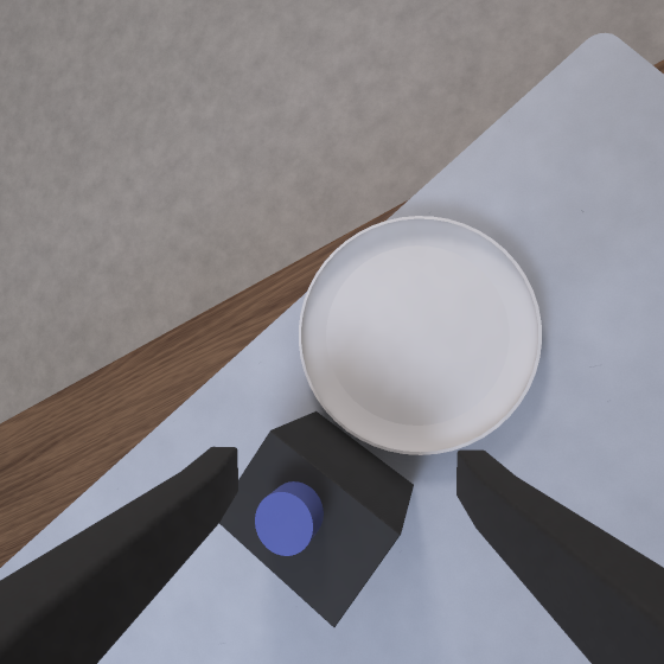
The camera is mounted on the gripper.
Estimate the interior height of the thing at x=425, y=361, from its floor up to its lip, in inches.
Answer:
0.5 inches
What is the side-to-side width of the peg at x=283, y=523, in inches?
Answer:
1.1 inches
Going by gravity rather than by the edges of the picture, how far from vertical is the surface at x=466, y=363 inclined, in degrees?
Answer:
90°
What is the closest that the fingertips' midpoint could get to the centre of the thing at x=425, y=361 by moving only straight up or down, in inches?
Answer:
2.0 inches
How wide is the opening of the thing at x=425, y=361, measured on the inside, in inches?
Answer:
5.8 inches
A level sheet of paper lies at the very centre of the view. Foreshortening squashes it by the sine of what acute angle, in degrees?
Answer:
74°
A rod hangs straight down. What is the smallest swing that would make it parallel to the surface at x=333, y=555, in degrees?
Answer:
90°
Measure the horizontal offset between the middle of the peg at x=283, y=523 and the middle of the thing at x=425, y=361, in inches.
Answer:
4.2 inches
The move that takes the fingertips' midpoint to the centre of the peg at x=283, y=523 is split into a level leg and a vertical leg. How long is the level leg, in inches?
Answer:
2.4 inches
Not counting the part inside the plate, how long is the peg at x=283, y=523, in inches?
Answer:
0.7 inches
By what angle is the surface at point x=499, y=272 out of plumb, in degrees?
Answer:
63°
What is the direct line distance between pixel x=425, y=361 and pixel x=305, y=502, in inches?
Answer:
4.8 inches
